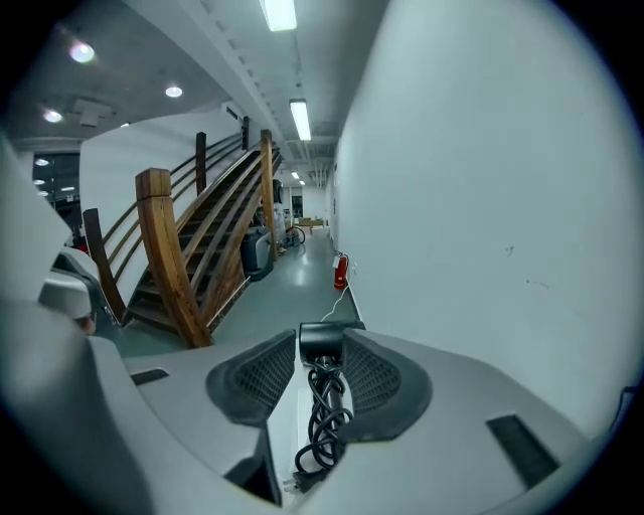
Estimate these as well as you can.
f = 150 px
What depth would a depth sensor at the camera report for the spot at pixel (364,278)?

approximately 3.8 ft

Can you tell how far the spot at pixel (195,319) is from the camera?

approximately 2.6 ft

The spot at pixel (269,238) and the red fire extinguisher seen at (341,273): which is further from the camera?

the spot at pixel (269,238)

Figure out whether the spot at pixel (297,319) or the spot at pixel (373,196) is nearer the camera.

the spot at pixel (373,196)

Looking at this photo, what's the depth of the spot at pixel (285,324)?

approximately 4.4 ft

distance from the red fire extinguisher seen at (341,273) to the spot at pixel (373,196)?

approximately 3.5 ft

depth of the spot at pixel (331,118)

approximately 6.6 ft

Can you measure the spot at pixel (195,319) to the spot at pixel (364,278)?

approximately 4.2 ft

